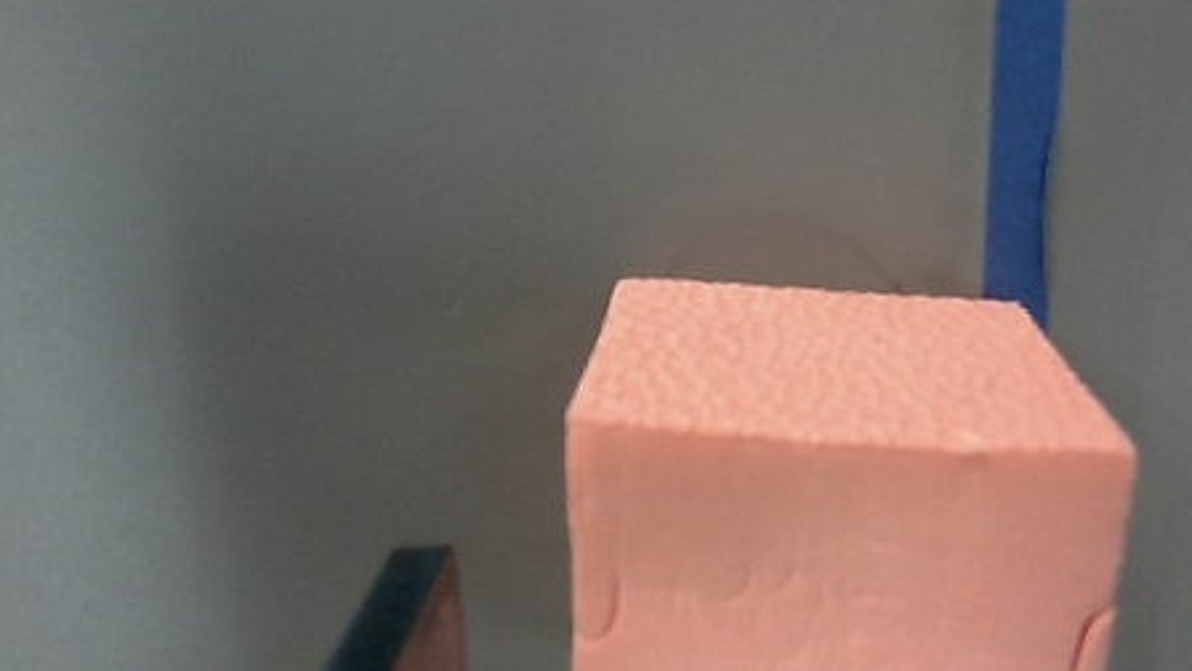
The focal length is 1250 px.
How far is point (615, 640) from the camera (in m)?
0.130
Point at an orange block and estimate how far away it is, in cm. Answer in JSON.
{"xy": [852, 507], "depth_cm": 12.6}
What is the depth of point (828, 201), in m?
0.183
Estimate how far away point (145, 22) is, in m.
0.177
